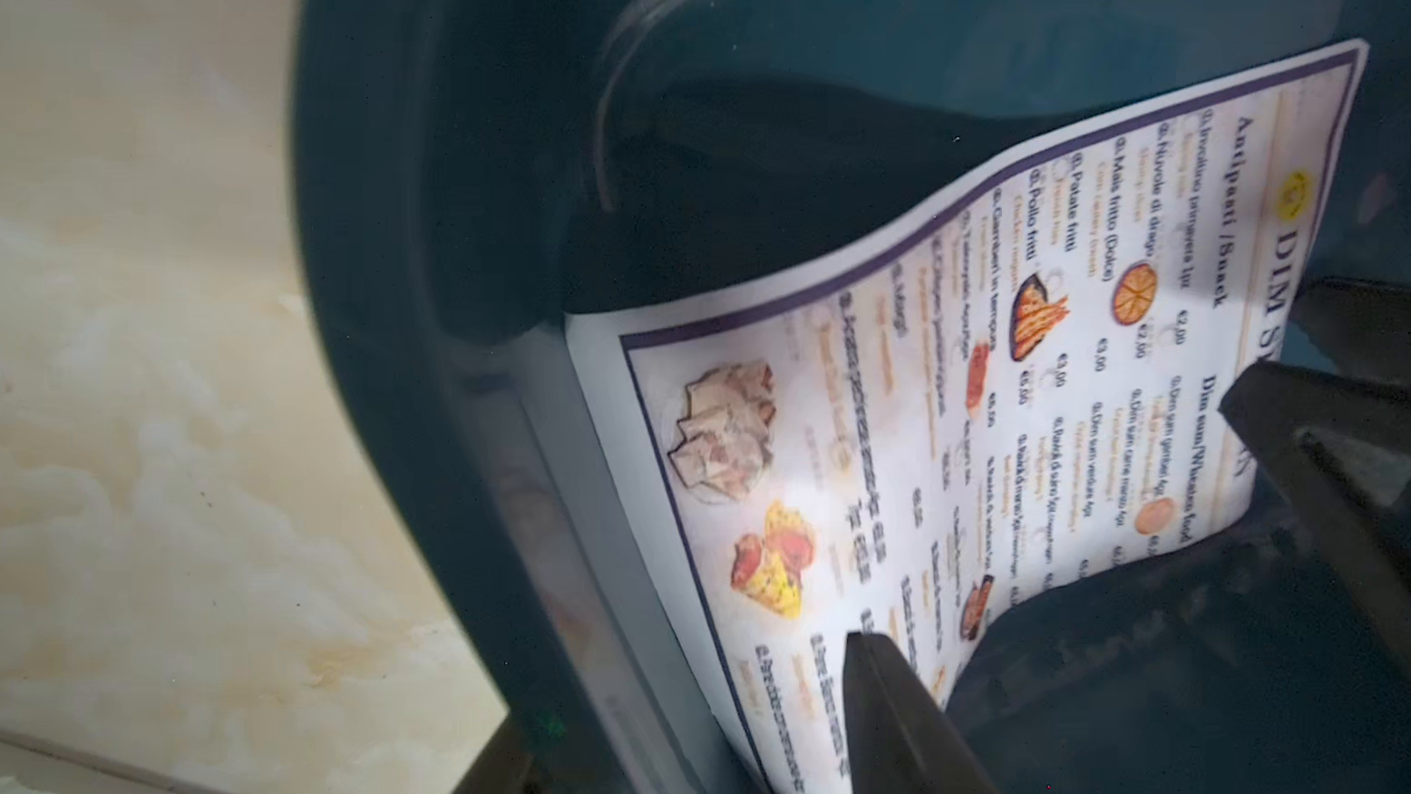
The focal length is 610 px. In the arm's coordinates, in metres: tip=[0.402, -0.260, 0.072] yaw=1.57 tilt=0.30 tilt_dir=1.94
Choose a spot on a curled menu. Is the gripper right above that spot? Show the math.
Curled menu: at (908, 430)
Where the gripper would land: (672, 535)
Error right in the picture ≈ 0.054 m
Error up in the picture ≈ 0.014 m
Picture right, in the arm's axes = (cos(yaw), sin(yaw)) = (cos(1.57), sin(1.57)) = (0.001, 1.000)
Picture up, in the arm's axes = (-sin(yaw), cos(yaw)) = (-1.000, 0.001)
Move = error right × picture right + error up × picture up = 0.054 × (0.001, 1.000) + 0.014 × (-1.000, 0.001) = (-0.014, 0.054) m
Goal = tip + move = (0.402, -0.260) + (-0.014, 0.054) = (0.388, -0.206) m
Distance to move = √((-0.014)² + 0.054²) = 0.056 m
Lined up (within 0.02 m)? 0.056 ≥ 0.02, so no
